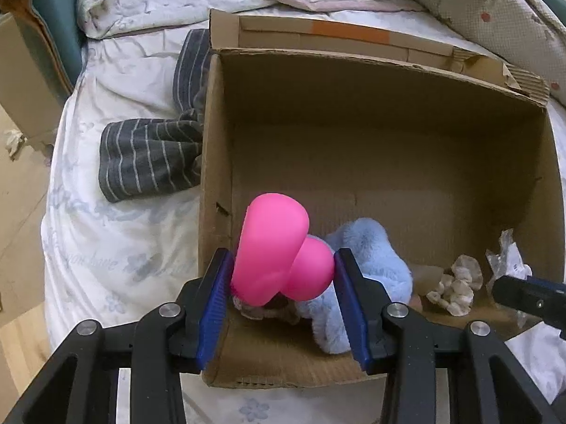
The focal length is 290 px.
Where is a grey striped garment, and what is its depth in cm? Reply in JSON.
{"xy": [146, 158], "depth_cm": 26.0}
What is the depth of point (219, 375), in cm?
12.4
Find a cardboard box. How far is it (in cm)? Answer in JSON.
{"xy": [443, 155], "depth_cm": 26.5}
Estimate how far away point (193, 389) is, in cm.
17.7
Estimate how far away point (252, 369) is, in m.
0.136
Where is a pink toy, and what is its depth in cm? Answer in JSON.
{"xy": [276, 259], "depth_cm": 9.3}
